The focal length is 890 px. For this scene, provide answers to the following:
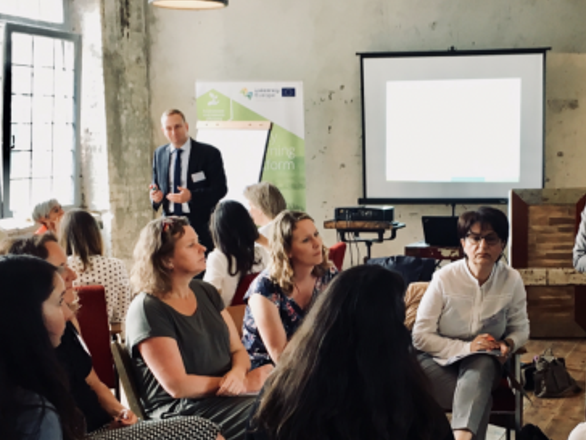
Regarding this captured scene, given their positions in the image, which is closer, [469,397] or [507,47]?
[469,397]

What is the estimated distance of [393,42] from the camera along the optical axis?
9339mm

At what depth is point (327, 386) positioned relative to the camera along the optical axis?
1822mm

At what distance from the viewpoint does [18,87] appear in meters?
8.25

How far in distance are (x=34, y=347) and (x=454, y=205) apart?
769cm

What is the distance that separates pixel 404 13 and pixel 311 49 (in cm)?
104

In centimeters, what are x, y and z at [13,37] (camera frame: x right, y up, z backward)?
(-237, 155, -812)

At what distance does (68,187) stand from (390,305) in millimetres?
7414

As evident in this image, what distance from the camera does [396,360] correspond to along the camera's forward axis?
1857 millimetres

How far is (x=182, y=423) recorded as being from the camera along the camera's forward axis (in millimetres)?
2701

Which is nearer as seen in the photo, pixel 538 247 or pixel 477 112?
pixel 538 247

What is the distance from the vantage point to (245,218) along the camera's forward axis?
428 centimetres

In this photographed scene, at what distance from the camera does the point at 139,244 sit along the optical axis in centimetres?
327

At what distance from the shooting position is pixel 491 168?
8.97 m

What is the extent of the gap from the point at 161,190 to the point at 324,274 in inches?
151

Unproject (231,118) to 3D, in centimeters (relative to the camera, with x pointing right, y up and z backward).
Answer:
(-63, 105, -951)

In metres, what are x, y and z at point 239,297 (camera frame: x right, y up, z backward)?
(-0.26, -0.38, -4.35)

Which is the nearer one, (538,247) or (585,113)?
(538,247)

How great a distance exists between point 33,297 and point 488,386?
2089mm

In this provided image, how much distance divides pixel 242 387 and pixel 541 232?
161 inches

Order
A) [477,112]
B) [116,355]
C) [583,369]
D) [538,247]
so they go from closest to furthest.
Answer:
[116,355]
[583,369]
[538,247]
[477,112]

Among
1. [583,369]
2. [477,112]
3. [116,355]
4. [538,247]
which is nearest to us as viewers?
[116,355]

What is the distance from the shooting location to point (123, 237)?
9145mm
